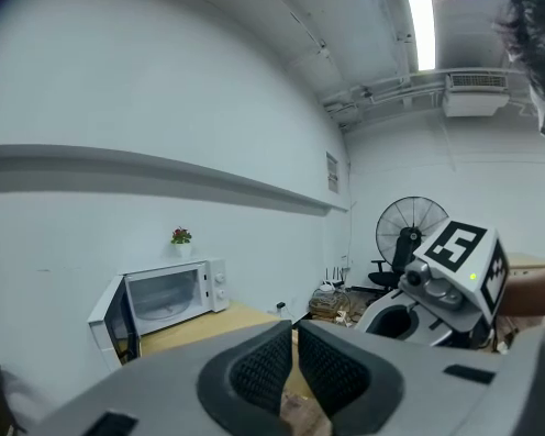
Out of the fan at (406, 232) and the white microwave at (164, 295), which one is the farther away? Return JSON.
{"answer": "fan"}
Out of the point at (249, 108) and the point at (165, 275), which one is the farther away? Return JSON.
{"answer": "point at (249, 108)"}
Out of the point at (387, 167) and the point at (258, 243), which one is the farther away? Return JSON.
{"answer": "point at (387, 167)"}
